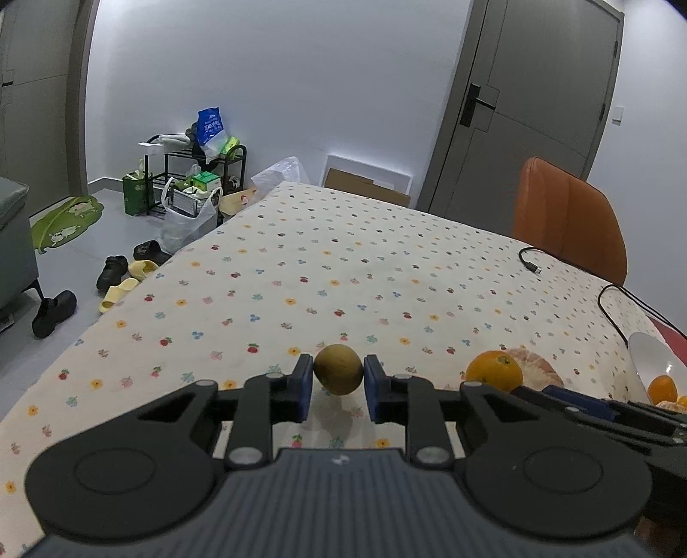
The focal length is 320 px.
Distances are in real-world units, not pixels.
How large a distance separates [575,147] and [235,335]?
1.869 metres

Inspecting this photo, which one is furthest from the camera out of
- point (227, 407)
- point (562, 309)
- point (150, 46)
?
point (150, 46)

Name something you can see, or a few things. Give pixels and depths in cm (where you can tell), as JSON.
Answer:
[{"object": "peeled pomelo", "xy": [539, 369], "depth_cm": 19.8}, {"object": "small yellow-green round fruit", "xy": [338, 369], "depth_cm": 14.3}, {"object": "orange chair", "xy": [567, 215], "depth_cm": 59.3}, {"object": "black cable", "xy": [533, 266]}]

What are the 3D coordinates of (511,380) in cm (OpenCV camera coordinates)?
(10.7, 5.9, 17.2)

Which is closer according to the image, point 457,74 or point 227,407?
point 227,407

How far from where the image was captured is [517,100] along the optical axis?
122.2 cm

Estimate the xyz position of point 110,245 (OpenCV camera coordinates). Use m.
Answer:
(-1.304, -0.231, 1.459)

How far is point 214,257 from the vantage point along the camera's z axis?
0.857ft

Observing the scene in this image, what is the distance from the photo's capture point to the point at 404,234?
39.0 centimetres

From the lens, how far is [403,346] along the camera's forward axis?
222mm

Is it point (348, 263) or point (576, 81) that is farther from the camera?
point (576, 81)

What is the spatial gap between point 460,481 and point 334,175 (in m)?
1.660

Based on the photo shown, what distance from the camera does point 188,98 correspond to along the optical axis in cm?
152.4

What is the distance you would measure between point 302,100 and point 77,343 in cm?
165.2

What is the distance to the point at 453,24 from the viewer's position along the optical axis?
109.5 cm

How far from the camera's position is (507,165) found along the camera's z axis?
1.412 m

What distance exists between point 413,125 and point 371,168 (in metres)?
0.322

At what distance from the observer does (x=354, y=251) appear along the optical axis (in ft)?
1.058
